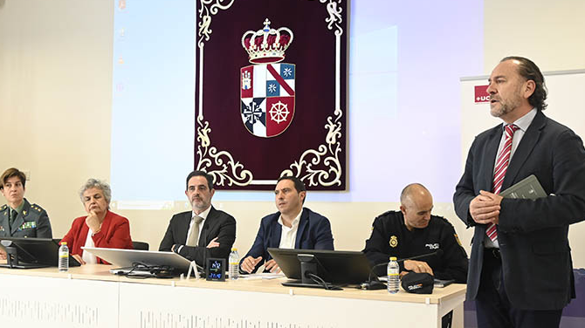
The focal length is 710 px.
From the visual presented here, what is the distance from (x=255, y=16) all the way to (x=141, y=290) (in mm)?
2824

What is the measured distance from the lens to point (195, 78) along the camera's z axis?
225 inches

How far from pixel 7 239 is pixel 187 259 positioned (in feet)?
3.66

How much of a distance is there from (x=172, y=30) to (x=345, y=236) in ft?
7.32

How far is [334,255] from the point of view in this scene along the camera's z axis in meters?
3.04

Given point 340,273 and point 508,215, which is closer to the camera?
point 508,215

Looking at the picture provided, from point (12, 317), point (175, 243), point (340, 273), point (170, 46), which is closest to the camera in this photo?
point (340, 273)

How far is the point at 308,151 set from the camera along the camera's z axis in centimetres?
528

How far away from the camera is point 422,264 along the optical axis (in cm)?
377

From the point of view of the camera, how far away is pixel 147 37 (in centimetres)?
592

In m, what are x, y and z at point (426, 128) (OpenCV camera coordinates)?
(0.93, -0.25, 4.98)

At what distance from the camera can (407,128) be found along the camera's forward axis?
198 inches

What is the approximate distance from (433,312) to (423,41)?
271cm

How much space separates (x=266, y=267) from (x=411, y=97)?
5.91 ft

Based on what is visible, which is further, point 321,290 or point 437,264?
point 437,264

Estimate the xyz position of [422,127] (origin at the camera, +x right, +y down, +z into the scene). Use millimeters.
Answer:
(905, -253, 4993)

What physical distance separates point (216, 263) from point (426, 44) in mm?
2495

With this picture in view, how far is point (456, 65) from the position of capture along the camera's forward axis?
4922mm

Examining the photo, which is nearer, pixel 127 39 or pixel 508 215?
pixel 508 215

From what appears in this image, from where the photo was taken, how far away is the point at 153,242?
19.1 ft

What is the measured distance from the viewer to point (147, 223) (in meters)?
5.82

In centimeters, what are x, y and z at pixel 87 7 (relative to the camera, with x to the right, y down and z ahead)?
(-179, -137, 614)

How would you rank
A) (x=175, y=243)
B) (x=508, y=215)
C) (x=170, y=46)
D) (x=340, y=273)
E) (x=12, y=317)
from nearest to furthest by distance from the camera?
(x=508, y=215), (x=340, y=273), (x=12, y=317), (x=175, y=243), (x=170, y=46)
